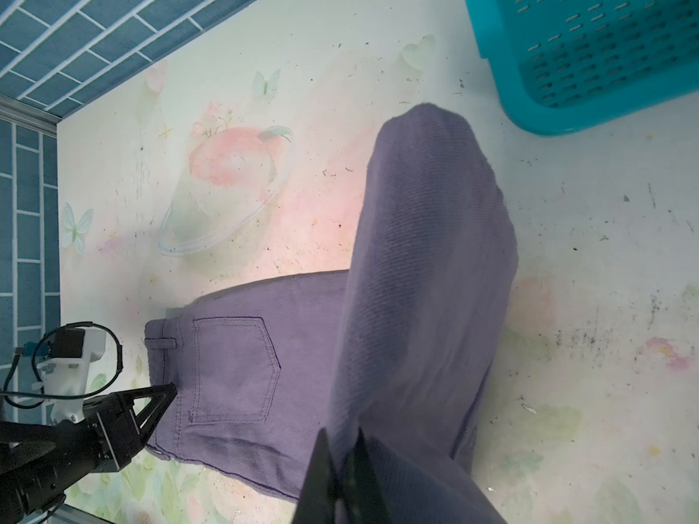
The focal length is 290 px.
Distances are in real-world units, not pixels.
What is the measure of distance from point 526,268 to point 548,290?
0.024 metres

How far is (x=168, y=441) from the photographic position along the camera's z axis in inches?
14.98

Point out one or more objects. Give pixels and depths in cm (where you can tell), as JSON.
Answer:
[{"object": "leg", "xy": [423, 271]}, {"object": "pocket", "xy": [233, 367], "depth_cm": 36.3}]

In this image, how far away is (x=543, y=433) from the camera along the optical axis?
0.256 meters

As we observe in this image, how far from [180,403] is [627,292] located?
494 mm

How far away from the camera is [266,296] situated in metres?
0.358

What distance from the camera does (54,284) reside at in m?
0.588

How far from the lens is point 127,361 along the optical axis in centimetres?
46.5

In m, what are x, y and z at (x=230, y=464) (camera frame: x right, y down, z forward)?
(-0.148, 0.234, 0.348)

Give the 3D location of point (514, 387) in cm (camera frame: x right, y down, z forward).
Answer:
(14.6, 10.4, 26.6)

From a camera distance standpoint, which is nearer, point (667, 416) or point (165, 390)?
point (667, 416)

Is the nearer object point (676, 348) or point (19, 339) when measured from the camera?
point (676, 348)

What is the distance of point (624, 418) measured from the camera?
0.779 feet

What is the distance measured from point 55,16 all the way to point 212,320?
1.536ft

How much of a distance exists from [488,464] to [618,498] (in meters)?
0.092

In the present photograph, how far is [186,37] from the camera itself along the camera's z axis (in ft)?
1.552

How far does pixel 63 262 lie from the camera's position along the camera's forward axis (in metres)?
0.554
